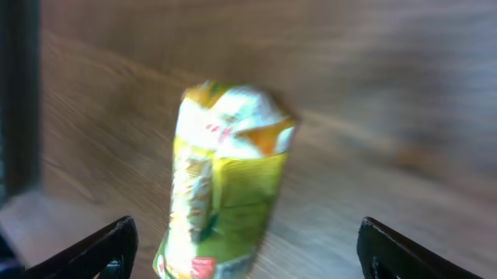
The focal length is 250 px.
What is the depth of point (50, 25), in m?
0.290
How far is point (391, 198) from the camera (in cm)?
12.2
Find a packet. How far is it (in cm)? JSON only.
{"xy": [235, 127], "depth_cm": 12.4}
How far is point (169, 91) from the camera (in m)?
0.196
